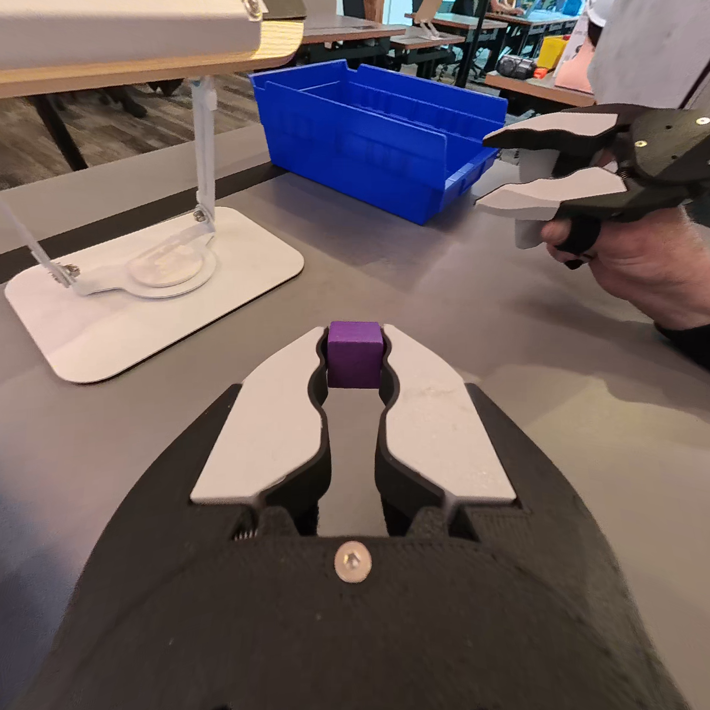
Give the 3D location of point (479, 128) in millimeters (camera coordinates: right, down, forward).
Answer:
(185, -335, 441)

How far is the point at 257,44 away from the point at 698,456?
0.429 m

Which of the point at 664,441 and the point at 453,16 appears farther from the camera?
the point at 453,16

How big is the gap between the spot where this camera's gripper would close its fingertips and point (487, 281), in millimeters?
245

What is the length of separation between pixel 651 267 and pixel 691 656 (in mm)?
245

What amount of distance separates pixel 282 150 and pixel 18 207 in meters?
0.319

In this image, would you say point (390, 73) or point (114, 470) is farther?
point (390, 73)

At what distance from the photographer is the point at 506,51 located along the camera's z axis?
16.279 feet

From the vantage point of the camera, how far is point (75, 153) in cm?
140.5

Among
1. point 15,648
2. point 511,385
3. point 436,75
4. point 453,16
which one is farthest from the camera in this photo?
point 436,75

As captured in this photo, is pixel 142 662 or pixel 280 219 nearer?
pixel 142 662

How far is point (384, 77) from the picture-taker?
1.542ft

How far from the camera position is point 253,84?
38.1cm

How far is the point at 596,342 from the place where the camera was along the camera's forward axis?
0.282 metres

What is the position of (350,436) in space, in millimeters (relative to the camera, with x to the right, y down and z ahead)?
(-3, 56, 206)

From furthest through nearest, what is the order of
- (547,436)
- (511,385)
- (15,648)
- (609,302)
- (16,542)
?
1. (609,302)
2. (511,385)
3. (547,436)
4. (16,542)
5. (15,648)

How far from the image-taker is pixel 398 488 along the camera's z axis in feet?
0.231

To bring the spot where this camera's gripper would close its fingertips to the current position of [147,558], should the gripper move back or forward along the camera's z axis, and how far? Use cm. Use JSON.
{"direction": "back", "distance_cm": 9.0}

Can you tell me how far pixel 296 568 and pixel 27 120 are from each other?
4.178 metres

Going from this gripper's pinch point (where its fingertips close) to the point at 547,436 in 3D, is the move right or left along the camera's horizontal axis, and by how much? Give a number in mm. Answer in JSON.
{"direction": "right", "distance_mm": 141}

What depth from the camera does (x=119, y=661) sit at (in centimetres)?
3.9

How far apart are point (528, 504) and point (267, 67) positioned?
31.0cm

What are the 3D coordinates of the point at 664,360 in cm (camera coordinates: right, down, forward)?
(28.5, 0.5, 27.4)

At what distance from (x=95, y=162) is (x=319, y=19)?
1.916 metres

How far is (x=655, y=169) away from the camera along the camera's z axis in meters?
0.198

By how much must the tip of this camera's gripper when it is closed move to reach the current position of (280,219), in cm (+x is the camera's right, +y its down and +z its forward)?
(-9.2, -15.8, 22.7)

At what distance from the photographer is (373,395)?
22.7 centimetres
